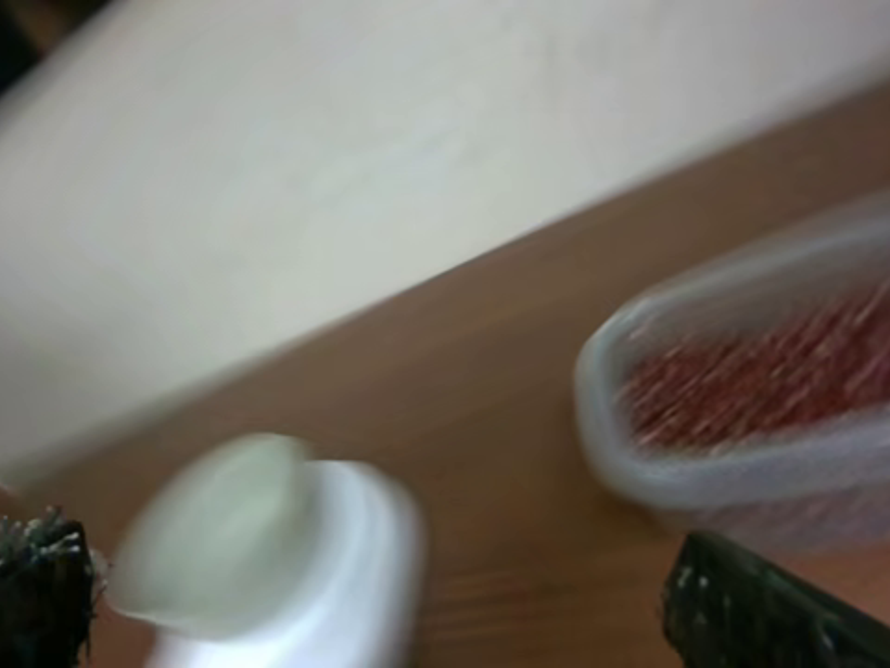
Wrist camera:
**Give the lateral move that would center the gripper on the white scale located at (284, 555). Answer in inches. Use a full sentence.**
The lateral shift required before the jaws line up with the white scale located at (284, 555) is 2.0 in to the left.

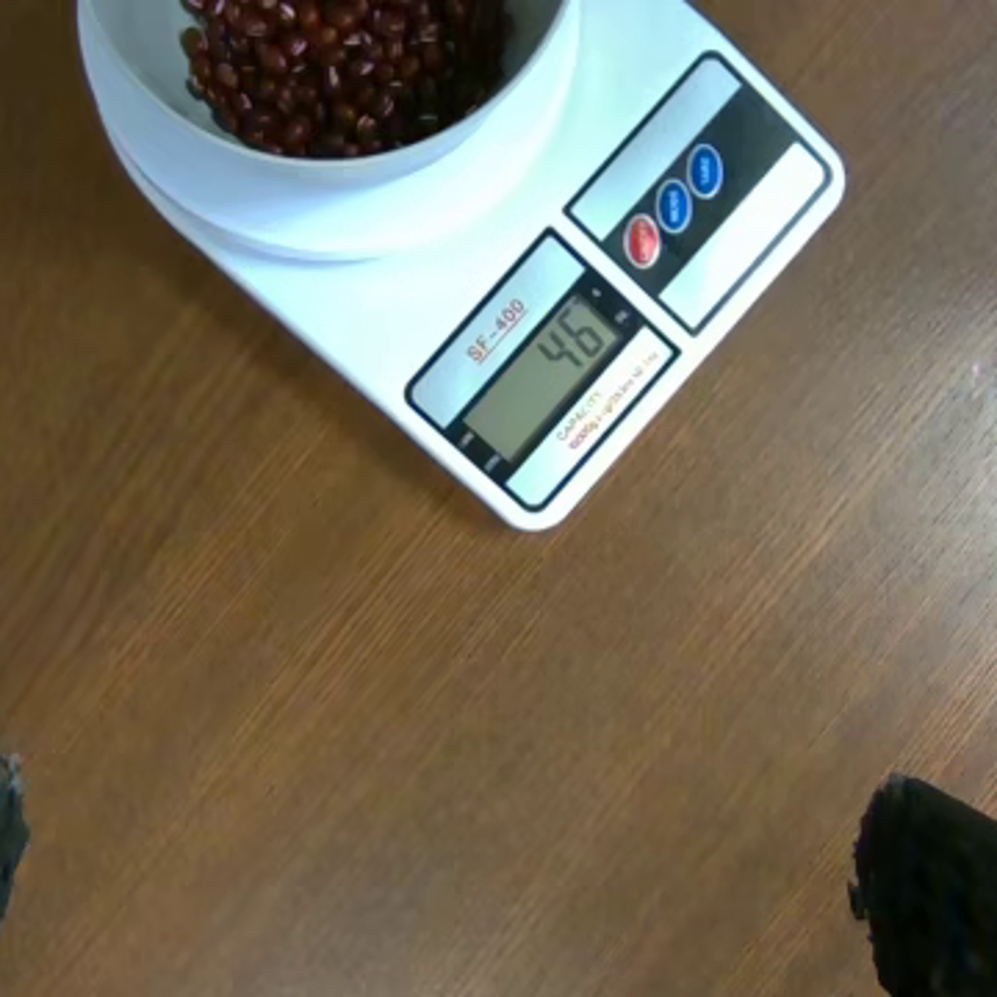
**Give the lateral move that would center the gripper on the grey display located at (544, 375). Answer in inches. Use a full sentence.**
The lateral shift required before the jaws line up with the grey display located at (544, 375) is 1.1 in to the right.

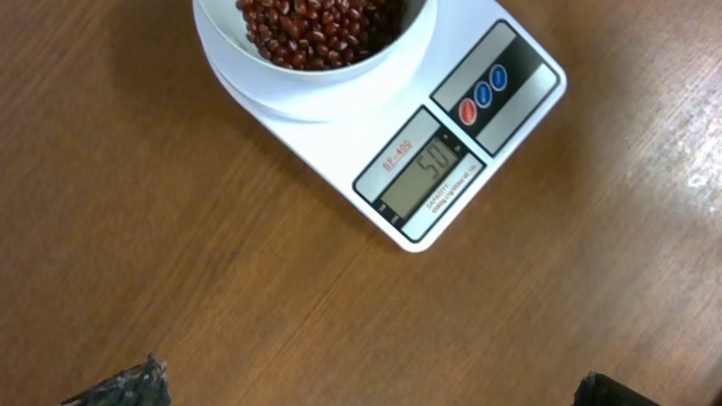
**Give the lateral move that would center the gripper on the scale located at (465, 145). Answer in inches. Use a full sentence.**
The lateral shift required before the jaws line up with the scale located at (465, 145) is 2.2 in to the right.

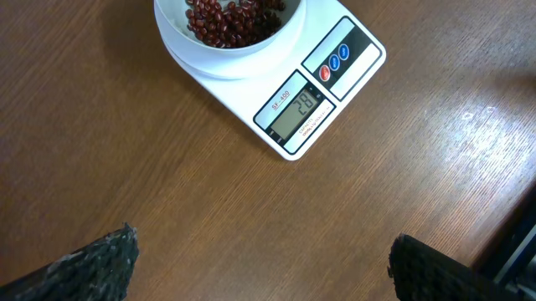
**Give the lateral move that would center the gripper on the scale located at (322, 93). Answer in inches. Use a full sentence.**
The lateral shift required before the jaws line up with the scale located at (322, 93) is 2.2 in to the right.

